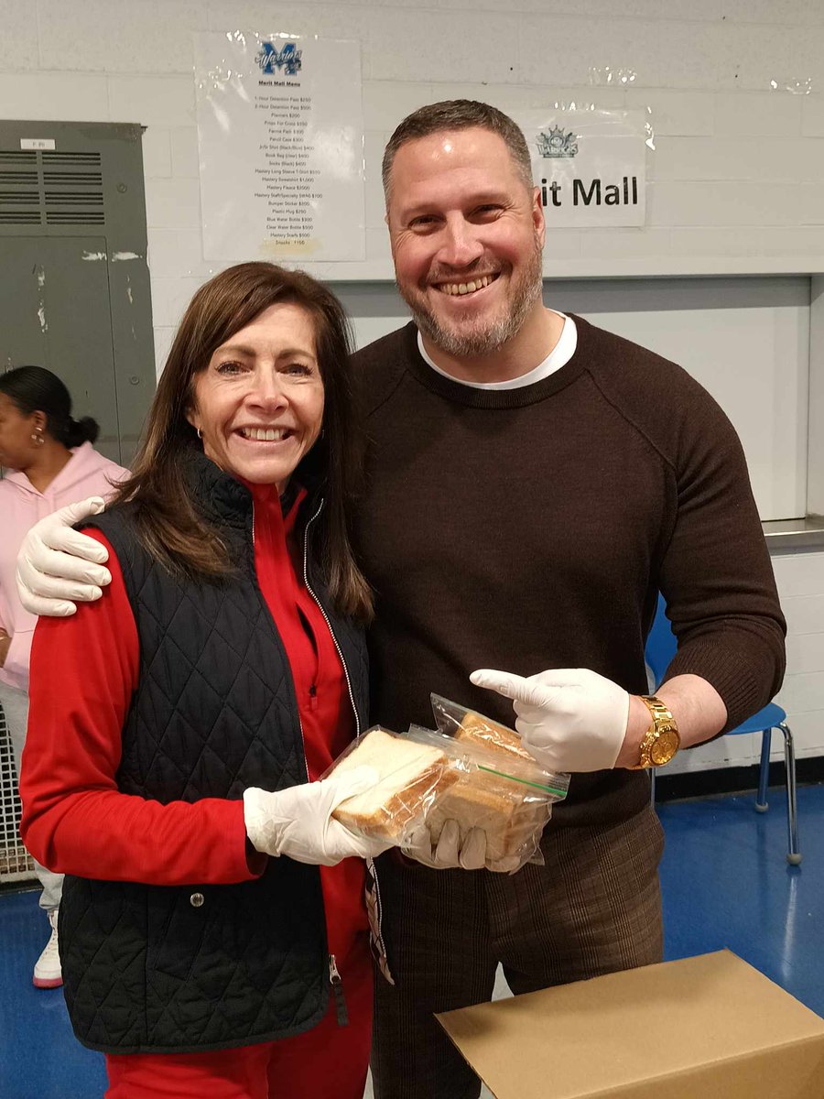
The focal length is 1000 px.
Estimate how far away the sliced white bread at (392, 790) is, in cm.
107.6
